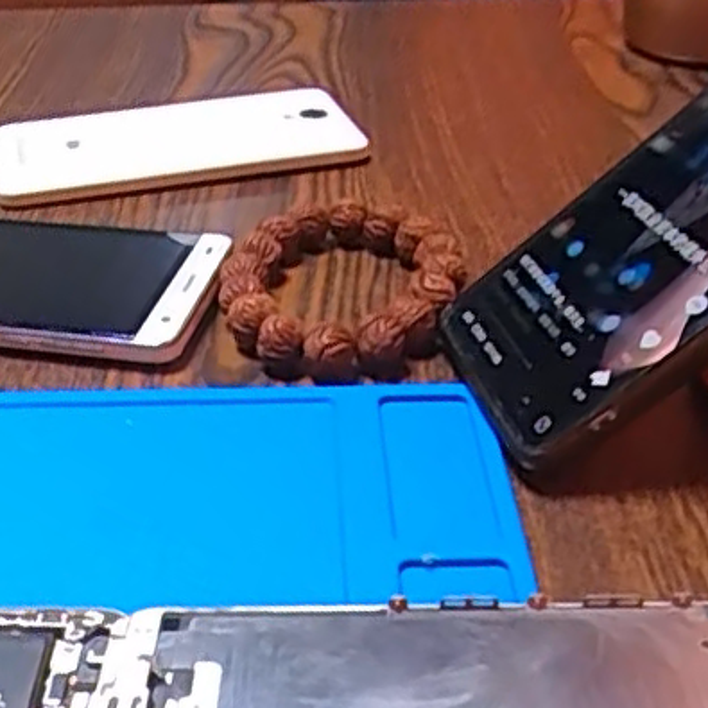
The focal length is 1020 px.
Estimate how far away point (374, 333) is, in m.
0.32
